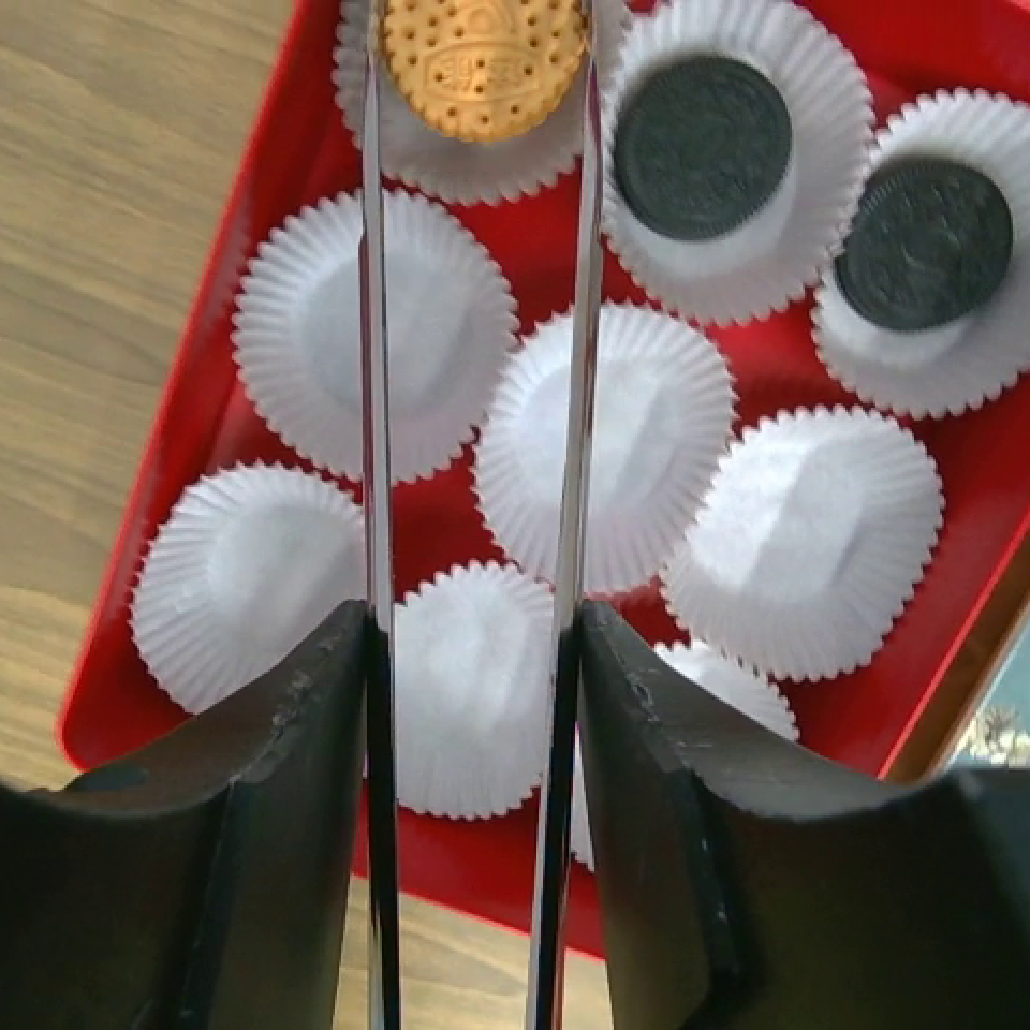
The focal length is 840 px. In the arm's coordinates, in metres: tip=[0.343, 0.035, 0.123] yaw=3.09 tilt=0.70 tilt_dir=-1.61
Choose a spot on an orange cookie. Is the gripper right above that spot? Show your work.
Orange cookie: pixel (483, 69)
Going straight down, the gripper lands at: (479, 524)
Offset right in the image ≈ 0.002 m
Offset up in the image ≈ 0.118 m
Image right, in the arm's axes = (cos(yaw), sin(yaw)) = (cos(3.09), sin(3.09)) = (-0.999, 0.052)
Image up, in the arm's axes = (-sin(yaw), cos(yaw)) = (-0.052, -0.999)
Move = offset right * image right + offset up * image up = 0.002 * (-0.999, 0.052) + 0.118 * (-0.052, -0.999) = (-0.008, -0.118) m
New position = tip + move = (0.343, 0.035) + (-0.008, -0.118) = (0.335, -0.083) m
Distance to move = sqrt((-0.008)^2 + (-0.118)^2) = 0.118 m
Lined up (within 0.02 m)? 0.118 >= 0.02, so no
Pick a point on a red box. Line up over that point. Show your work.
Red box: pixel (1003, 451)
Going straight down, the gripper lands at: (479, 524)
Offset right in the image ≈ 0.134 m
Offset up in the image ≈ 0.022 m
Image right, in the arm's axes = (cos(yaw), sin(yaw)) = (cos(3.09), sin(3.09)) = (-0.999, 0.052)
Image up, in the arm's axes = (-sin(yaw), cos(yaw)) = (-0.052, -0.999)
Move = offset right * image right + offset up * image up = 0.134 * (-0.999, 0.052) + 0.022 * (-0.052, -0.999) = (-0.135, -0.015) m
New position = tip + move = (0.343, 0.035) + (-0.135, -0.015) = (0.208, 0.020) m
Distance to move = sqrt((-0.135)^2 + (-0.015)^2) = 0.136 m
Lined up to begin with (within 0.02 m)? 0.136 >= 0.02, so no
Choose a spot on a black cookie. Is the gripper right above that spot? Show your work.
Black cookie: pixel (702, 138)
Going straight down, the gripper lands at: (479, 524)
Offset right in the image ≈ 0.060 m
Offset up in the image ≈ 0.103 m
Image right, in the arm's axes = (cos(yaw), sin(yaw)) = (cos(3.09), sin(3.09)) = (-0.999, 0.052)
Image up, in the arm's axes = (-sin(yaw), cos(yaw)) = (-0.052, -0.999)
Move = offset right * image right + offset up * image up = 0.060 * (-0.999, 0.052) + 0.103 * (-0.052, -0.999) = (-0.065, -0.100) m
New position = tip + move = (0.343, 0.035) + (-0.065, -0.100) = (0.278, -0.065) m
Distance to move = sqrt((-0.065)^2 + (-0.100)^2) = 0.119 m
Lined up (within 0.02 m)? 0.119 >= 0.02, so no
